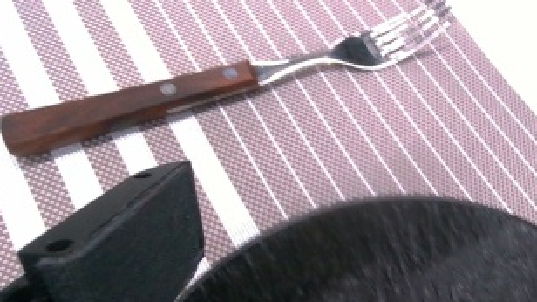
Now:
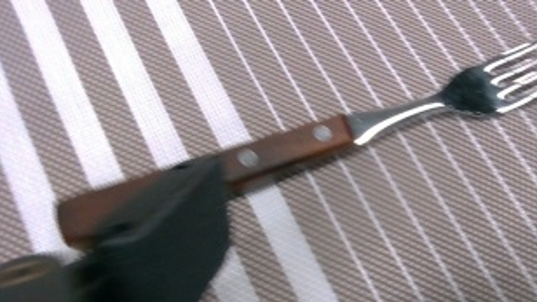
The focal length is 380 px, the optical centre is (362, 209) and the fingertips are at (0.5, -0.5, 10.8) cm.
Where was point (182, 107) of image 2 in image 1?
[112, 47]
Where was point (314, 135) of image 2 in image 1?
[224, 74]
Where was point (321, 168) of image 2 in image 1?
[231, 104]
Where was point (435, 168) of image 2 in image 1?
[325, 105]
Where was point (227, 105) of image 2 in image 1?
[151, 49]
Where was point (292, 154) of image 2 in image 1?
[205, 87]
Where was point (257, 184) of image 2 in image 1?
[178, 115]
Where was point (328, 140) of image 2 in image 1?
[235, 78]
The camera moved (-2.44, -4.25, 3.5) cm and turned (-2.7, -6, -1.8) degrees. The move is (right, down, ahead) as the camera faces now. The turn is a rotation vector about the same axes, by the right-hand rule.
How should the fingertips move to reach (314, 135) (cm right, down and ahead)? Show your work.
Match in image 1: (224, 74)
Lens distortion: small
With the camera's turn undone = (224, 74) rotated by (2.7, 6, 1.8) degrees = (270, 54)
Shift in y = 54 - 135 = -81 px
Pixels from centre = 54 - 209 = -155 px
Depth = (focal length * move down - pixels from centre * move ahead) / shift = (380 * (-4.25) - (-155) * 3.5) / (-81) = (-1615 - (-542.5)) / (-81) = -1072.5 / (-81) = 13.2 cm
Right of the camera = (x - centre x) * depth / focal length = (314 - 362) * 13.2 / 380 = -1.7 cm
Down from the camera = (y - centre y) * depth / focal length = (135 - 209) * 13.2 / 380 = -2.6 cm
Offset = (right, down, depth) - fingertips = (-1.7, -2.6, 13.2) - (0.5, -0.5, 10.8) = (-2.2, -2.1, 2.4) cm
Between the fingers? no
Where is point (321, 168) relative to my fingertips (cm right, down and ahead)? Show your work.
Match in image 1: (231, 104)
Lens distortion: small
With the camera's turn undone = (231, 104) rotated by (2.7, 6, 1.8) degrees = (276, 84)
Shift in y = 84 - 168 = -84 px
Pixels from centre = 84 - 209 = -125 px
Depth = (focal length * move down - pixels from centre * move ahead) / shift = (380 * (-4.25) - (-125) * 3.5) / (-84) = (-1615 - (-437.5)) / (-84) = -1177.5 / (-84) = 14.0 cm
Right of the camera = (x - centre x) * depth / focal length = (321 - 362) * 14.0 / 380 = -1.5 cm
Down from the camera = (y - centre y) * depth / focal length = (168 - 209) * 14.0 / 380 = -1.5 cm
Offset = (right, down, depth) - fingertips = (-1.5, -1.5, 14.0) - (0.5, -0.5, 10.8) = (-2.0, -1.0, 3.2) cm
Between the fingers? no
